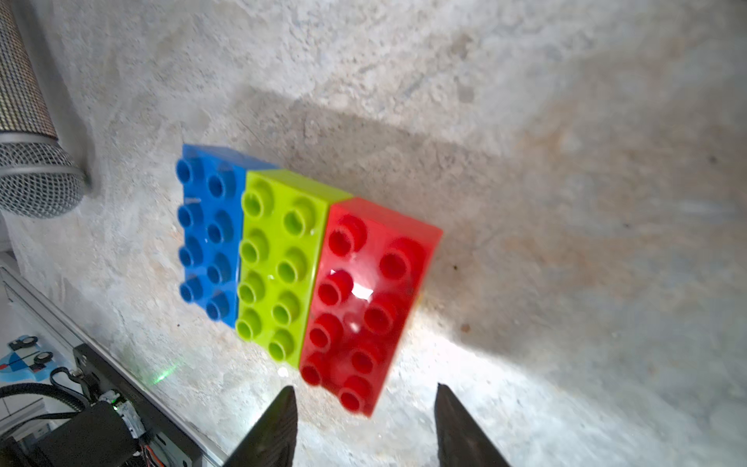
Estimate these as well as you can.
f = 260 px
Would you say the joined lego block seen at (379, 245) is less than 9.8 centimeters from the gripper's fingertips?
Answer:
yep
